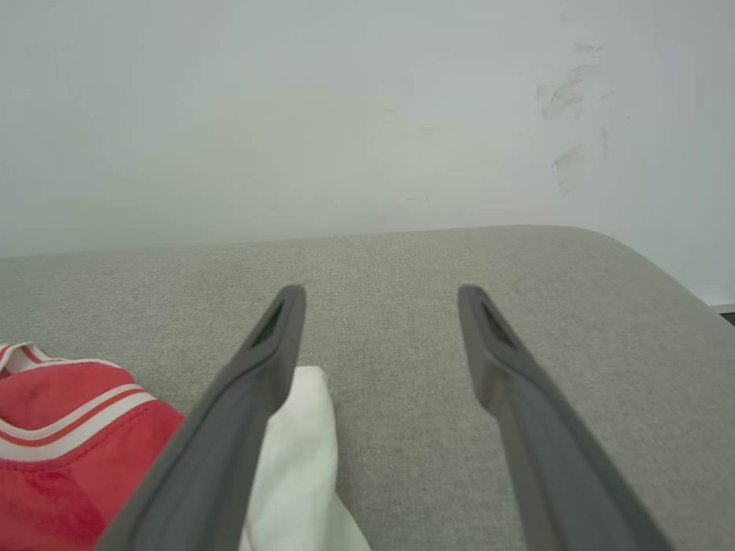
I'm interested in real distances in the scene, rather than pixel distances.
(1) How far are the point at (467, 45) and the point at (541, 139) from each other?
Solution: ~166 mm
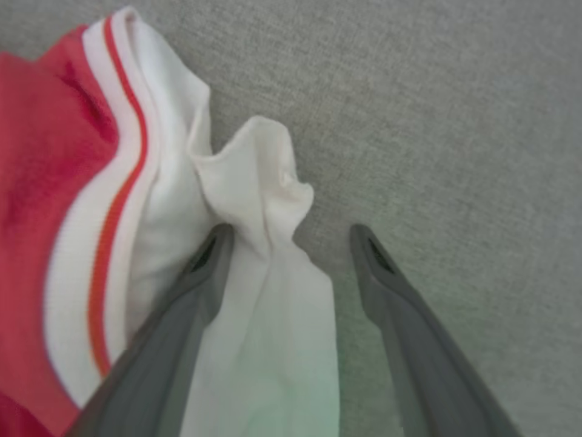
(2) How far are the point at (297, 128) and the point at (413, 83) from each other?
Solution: ~47 mm
